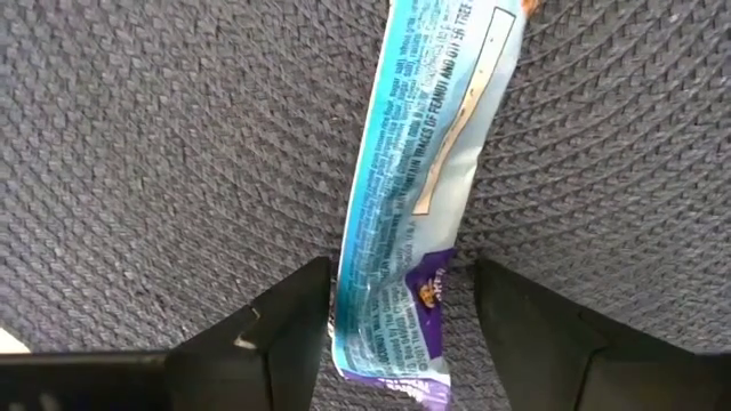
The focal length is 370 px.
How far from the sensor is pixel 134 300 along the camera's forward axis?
0.379 ft

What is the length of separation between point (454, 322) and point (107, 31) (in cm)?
12.6

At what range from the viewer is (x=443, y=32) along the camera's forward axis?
0.079 metres

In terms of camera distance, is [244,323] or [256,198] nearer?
[244,323]

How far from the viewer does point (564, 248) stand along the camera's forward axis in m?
0.105

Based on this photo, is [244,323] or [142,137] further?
[142,137]

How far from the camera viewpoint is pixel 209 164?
0.343 ft

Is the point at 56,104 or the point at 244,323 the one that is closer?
the point at 244,323

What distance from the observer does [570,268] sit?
0.106 m

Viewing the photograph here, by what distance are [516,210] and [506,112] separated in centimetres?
2.7

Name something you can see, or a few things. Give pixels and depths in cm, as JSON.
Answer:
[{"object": "blue wrapped granola bar", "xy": [417, 194], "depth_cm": 9.1}]

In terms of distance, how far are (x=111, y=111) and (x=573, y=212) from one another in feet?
0.432

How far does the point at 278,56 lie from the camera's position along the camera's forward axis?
0.096m

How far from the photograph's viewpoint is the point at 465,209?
0.340 ft

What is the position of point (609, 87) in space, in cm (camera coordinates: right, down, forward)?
(6.2, -3.1, 9.4)

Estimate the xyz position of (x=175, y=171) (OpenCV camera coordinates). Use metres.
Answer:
(-0.055, -0.011, 0.105)

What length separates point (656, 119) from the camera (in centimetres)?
9.6

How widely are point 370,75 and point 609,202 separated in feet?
0.243
